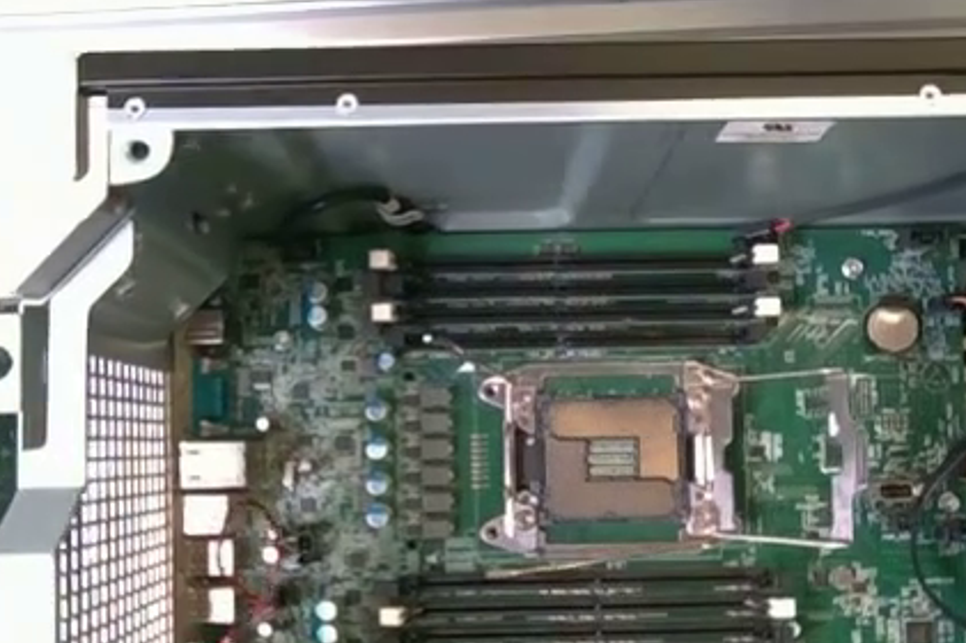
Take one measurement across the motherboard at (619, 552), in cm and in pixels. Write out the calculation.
Actual size ~ 28.2 cm
Endpoints: (189, 552), (907, 552)
Size in the image = 907 - 189 = 718 px
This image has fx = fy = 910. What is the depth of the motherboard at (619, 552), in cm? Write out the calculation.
Depth = focal length * actual size / size in the image = 910 * 28.2 / 718 = 35.7 cm
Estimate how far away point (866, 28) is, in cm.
37.6
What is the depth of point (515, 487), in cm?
35.9
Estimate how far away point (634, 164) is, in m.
0.280
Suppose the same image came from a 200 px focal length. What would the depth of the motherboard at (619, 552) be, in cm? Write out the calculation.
Depth = focal length * actual size / size in the image = 200 * 28.2 / 718 = 7.9 cm
